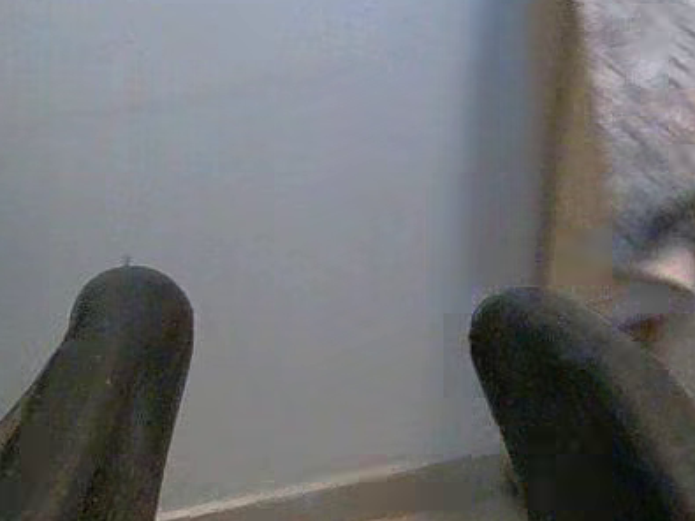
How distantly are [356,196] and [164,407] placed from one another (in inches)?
29.45

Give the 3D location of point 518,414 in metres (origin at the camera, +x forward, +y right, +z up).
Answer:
(0.095, 0.022, -0.020)

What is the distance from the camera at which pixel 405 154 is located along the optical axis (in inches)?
32.43

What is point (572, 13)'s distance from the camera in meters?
0.651

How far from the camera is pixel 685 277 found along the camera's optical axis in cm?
70.4

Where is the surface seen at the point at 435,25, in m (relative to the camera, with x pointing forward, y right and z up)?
(0.775, 0.093, 0.250)

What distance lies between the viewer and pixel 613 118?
65.2cm

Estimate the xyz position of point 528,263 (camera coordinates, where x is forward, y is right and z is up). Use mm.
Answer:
(932, 227, -4)

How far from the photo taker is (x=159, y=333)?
0.084 meters

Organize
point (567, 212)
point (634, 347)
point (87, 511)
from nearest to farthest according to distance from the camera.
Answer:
point (87, 511) < point (634, 347) < point (567, 212)

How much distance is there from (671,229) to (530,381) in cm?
67.1

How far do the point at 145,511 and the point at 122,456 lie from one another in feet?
0.046

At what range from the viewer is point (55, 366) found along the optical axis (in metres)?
0.073

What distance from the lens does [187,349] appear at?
0.098 m

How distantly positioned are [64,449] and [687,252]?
728 mm

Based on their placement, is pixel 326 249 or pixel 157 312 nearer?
pixel 157 312

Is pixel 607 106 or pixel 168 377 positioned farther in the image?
pixel 607 106

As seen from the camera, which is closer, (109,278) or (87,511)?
(87,511)

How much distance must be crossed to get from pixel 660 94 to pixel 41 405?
2.238 feet

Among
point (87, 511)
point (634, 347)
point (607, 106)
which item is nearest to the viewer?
point (87, 511)

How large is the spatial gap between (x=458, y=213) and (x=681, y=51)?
0.299 metres

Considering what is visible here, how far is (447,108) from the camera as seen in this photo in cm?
81.7

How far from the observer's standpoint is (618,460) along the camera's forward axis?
0.230ft
